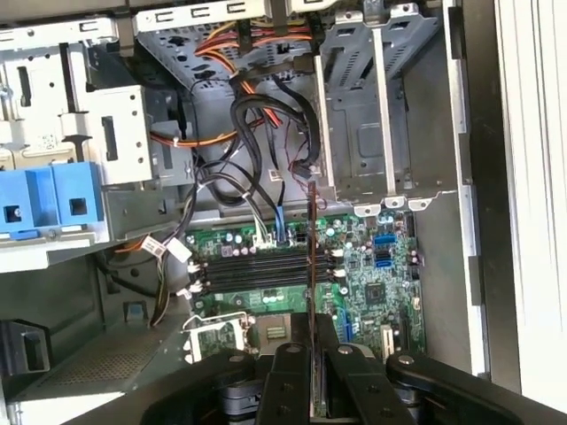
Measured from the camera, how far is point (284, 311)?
1.238 ft

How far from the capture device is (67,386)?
256 mm

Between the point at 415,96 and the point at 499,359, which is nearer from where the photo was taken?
the point at 499,359

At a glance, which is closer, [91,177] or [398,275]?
[91,177]

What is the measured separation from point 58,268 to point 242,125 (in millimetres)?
224

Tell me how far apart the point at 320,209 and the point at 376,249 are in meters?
0.073

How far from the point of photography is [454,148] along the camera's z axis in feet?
0.704

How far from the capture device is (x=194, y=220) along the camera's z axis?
14.82 inches

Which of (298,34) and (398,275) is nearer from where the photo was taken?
(298,34)

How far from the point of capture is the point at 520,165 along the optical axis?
14.67 inches

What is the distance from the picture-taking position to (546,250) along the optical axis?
0.378 metres

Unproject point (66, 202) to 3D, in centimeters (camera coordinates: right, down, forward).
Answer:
(-13.8, -0.9, 22.0)

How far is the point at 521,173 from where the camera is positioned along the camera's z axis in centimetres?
37.3

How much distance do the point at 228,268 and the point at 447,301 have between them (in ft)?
0.704

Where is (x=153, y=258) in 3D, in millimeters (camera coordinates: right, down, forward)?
(-144, 46, 385)

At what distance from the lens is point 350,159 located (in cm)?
37.8

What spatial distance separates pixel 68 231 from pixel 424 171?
296 mm

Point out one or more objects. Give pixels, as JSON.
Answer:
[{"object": "ram", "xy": [311, 257]}]
